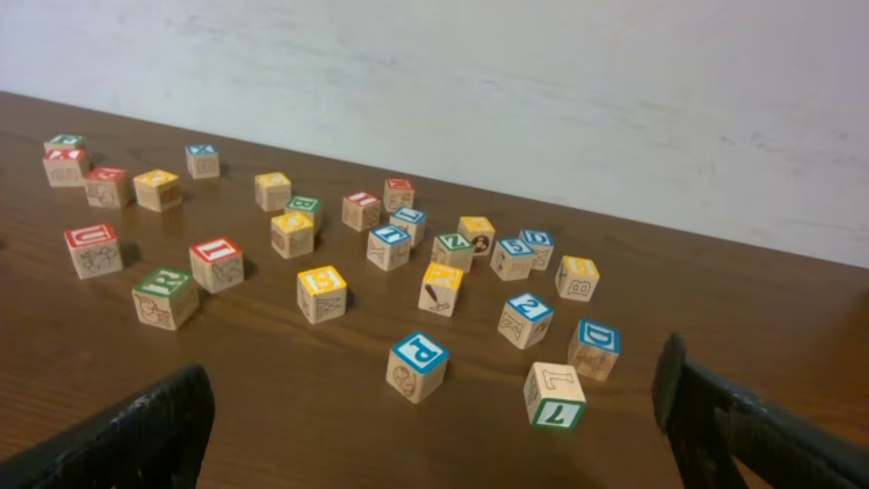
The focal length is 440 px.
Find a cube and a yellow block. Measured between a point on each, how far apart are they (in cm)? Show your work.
Cube: pixel (91, 242), depth ≈ 33.9 cm
Yellow block: pixel (441, 276), depth ≈ 37.4 cm
Offset in the image plane ≈ 27.5 cm
Depth offset = 37.4 - 33.9 = 3.5 cm
Total distance = sqrt(offset in the image plane^2 + depth offset^2) = sqrt(27.5^2 + 3.5^2) = 27.7 cm
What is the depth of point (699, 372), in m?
0.085
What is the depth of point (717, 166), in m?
0.569
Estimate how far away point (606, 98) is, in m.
0.547
